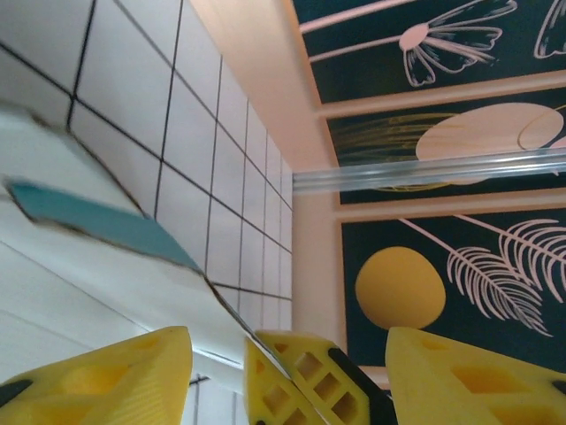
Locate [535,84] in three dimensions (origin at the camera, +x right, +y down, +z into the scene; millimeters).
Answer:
(380, -194, 518)

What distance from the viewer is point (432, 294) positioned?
725mm

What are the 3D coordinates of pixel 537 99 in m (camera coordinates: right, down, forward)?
(0.407, -0.183, 0.551)

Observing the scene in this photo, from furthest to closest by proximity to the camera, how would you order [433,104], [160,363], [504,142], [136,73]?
[504,142]
[433,104]
[136,73]
[160,363]

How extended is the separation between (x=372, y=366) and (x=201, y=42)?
656mm

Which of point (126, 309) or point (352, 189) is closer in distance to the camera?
point (126, 309)

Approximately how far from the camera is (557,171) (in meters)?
0.712

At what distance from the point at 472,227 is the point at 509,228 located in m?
0.070

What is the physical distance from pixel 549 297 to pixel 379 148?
1.436ft

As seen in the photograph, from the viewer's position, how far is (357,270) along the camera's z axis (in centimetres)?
77.3

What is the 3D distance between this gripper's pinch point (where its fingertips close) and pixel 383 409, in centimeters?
8.5

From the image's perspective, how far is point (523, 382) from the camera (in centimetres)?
6.3

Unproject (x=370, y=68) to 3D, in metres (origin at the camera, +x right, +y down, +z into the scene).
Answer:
(0.125, -0.205, 0.490)

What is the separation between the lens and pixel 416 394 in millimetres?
73

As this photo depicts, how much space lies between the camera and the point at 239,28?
1.388 feet

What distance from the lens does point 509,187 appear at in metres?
0.744

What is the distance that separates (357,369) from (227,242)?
12.27 inches

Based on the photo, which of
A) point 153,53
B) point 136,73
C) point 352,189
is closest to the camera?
point 136,73

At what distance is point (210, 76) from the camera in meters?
0.429

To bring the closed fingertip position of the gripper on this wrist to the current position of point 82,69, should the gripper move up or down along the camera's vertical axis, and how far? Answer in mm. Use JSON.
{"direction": "up", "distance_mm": 133}

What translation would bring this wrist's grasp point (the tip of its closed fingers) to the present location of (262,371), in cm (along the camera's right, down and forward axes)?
(-1.0, 3.8, 6.6)

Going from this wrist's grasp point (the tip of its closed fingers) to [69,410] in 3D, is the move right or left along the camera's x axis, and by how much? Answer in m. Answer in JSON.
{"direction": "left", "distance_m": 0.037}

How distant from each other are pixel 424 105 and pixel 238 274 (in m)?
0.404

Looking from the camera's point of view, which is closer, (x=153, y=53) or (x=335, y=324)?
(x=153, y=53)

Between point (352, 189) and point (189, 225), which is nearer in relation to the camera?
point (189, 225)

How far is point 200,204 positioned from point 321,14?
259 millimetres

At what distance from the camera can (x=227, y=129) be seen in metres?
0.471
